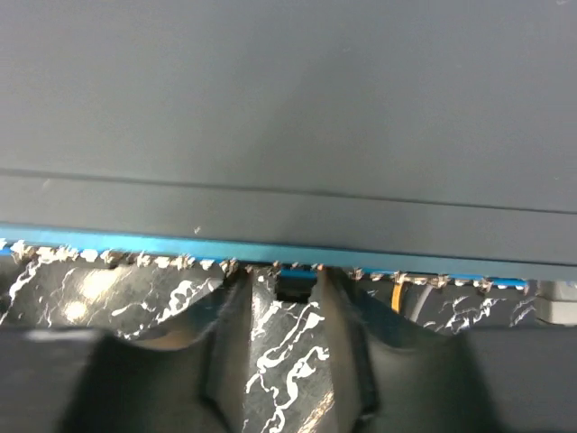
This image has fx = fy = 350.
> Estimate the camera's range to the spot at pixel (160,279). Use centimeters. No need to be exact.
~42 cm.
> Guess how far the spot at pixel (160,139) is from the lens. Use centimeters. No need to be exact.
~10 cm.
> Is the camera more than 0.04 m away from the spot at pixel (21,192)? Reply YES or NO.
YES.
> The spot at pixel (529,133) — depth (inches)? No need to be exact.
~4 in.
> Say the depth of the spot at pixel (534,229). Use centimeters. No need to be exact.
~10 cm.
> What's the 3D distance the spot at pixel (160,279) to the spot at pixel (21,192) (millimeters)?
~333 mm.
